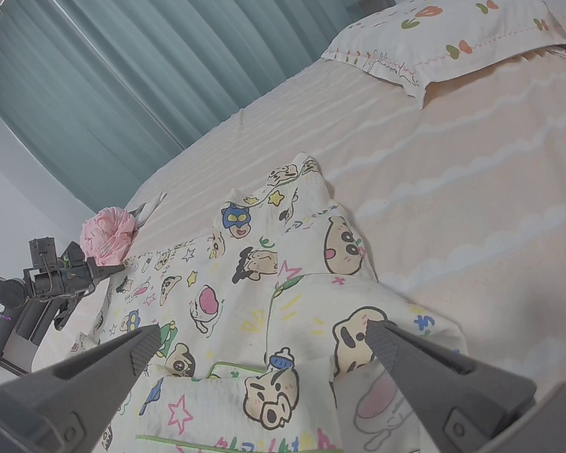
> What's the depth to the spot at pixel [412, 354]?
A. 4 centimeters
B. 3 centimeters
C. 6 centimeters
C. 6 centimeters
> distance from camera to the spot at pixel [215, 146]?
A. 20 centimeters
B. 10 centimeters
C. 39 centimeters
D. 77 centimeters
D. 77 centimeters
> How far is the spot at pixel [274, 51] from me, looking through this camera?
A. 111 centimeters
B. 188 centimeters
A. 111 centimeters
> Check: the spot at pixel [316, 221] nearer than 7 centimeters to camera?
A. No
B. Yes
A. No
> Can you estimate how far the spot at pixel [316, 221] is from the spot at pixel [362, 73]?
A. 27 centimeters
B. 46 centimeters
B. 46 centimeters
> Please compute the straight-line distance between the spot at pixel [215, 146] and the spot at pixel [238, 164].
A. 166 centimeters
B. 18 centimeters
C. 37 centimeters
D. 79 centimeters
C. 37 centimeters
